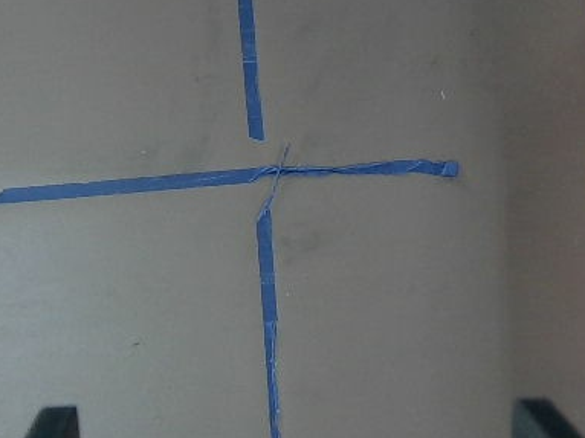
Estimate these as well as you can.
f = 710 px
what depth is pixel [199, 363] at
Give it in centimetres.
48.7
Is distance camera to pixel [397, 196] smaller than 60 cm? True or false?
true
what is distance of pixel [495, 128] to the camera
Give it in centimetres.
48.6
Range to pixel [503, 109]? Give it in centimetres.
48.5
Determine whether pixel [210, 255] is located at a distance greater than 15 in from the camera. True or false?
true
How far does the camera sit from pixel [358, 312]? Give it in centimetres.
49.3
